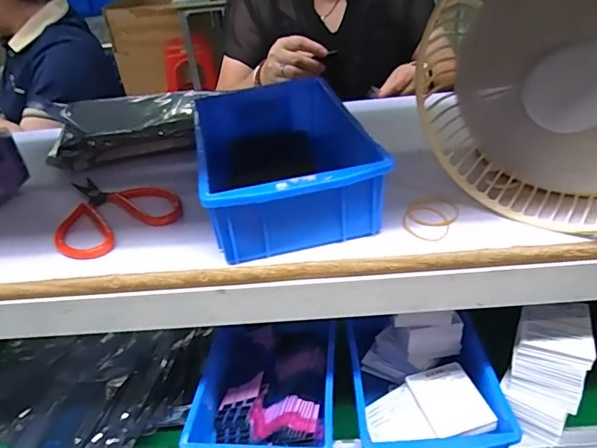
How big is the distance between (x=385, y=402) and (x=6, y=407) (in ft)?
1.35

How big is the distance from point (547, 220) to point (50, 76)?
0.92 m

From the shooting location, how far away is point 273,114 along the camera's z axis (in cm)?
47.9

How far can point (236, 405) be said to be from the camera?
0.48 metres

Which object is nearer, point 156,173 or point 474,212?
point 474,212

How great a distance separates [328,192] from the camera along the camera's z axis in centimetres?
32.0

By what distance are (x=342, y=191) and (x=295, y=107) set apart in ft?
0.58

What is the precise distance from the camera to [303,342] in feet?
1.75

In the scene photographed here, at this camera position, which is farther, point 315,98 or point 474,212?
point 315,98

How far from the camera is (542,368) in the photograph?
0.41 meters

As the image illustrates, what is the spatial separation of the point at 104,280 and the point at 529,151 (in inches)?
13.28

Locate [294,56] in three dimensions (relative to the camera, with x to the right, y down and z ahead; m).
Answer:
(-0.006, -0.248, 0.700)

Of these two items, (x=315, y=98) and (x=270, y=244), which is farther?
(x=315, y=98)

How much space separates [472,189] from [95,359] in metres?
0.45

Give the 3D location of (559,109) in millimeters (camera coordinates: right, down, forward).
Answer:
(167, -73, 304)

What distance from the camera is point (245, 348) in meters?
0.54

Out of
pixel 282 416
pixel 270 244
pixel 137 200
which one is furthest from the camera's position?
pixel 282 416

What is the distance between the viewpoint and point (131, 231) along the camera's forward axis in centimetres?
40.5

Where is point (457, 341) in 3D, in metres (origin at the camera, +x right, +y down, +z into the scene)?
(0.163, 0.120, 0.485)

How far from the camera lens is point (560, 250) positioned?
334 millimetres

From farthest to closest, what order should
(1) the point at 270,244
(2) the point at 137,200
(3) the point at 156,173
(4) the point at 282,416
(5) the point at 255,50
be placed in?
(5) the point at 255,50 → (3) the point at 156,173 → (4) the point at 282,416 → (2) the point at 137,200 → (1) the point at 270,244

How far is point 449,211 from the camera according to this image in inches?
14.65

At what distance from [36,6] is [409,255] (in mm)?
1003
